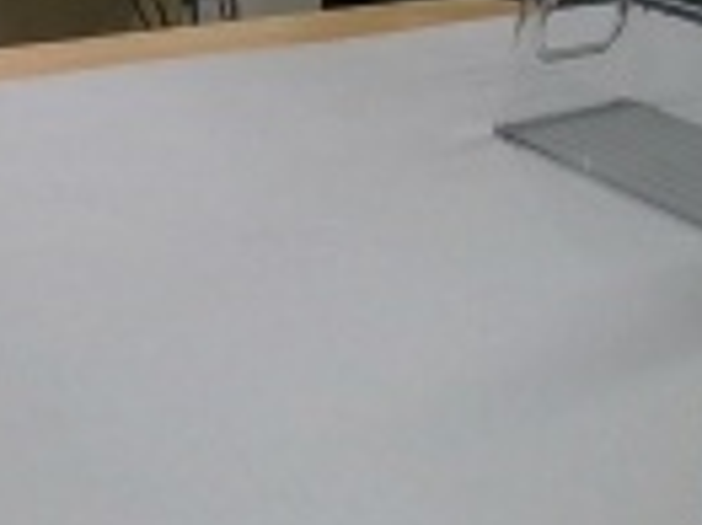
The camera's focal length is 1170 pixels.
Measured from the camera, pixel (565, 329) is 367 mm away.
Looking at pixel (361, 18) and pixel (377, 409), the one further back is pixel (361, 18).
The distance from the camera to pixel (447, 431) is 306 mm.
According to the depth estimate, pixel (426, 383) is 325 mm from the camera.
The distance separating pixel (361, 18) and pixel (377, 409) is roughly 402 mm.
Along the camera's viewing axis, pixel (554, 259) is 409 mm out.
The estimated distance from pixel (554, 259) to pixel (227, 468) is 170 mm.
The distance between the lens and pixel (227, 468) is 275 mm.
